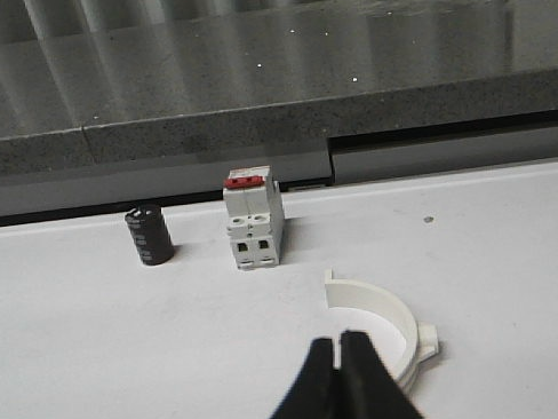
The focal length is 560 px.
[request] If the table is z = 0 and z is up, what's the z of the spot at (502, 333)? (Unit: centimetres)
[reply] 0.0
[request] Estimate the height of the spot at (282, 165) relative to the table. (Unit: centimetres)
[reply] 2.7
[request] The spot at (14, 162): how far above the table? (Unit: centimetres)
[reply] 7.1
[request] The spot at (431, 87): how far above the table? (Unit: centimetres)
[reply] 9.3
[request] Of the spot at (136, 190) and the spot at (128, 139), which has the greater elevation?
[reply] spot at (128, 139)
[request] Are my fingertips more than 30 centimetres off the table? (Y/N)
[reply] N
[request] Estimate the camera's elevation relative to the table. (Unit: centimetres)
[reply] 25.4
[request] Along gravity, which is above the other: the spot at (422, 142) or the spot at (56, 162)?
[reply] spot at (56, 162)
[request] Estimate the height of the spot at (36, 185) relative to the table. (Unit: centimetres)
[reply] 3.9
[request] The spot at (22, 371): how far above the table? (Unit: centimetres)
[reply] 0.0
